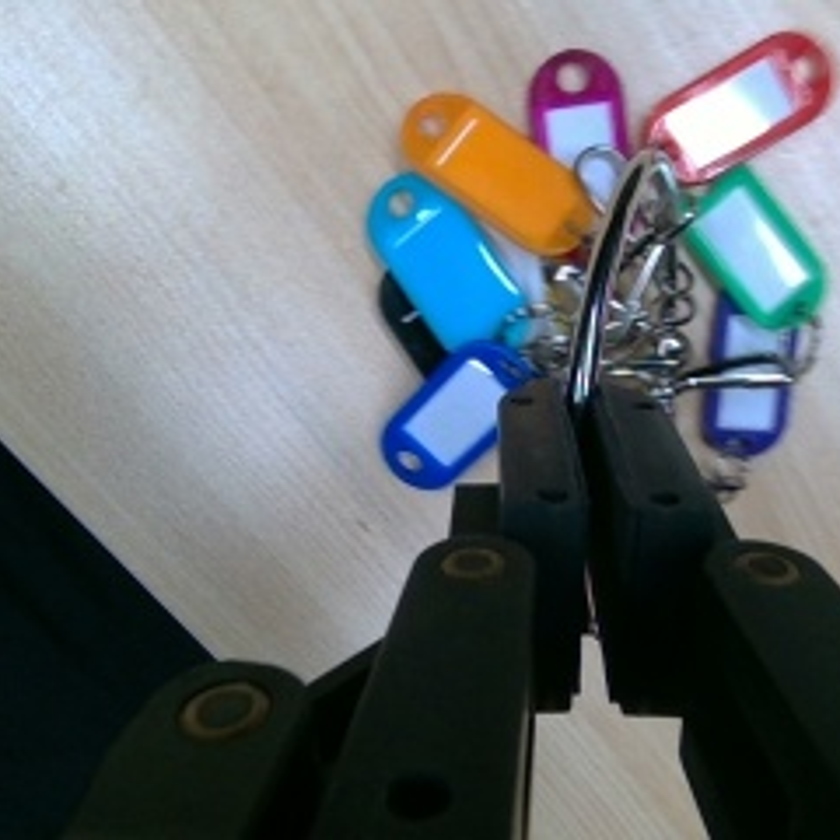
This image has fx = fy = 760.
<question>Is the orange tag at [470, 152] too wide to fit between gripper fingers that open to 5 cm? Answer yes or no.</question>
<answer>No.</answer>
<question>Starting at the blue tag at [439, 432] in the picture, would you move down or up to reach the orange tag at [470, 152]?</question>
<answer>Up.</answer>
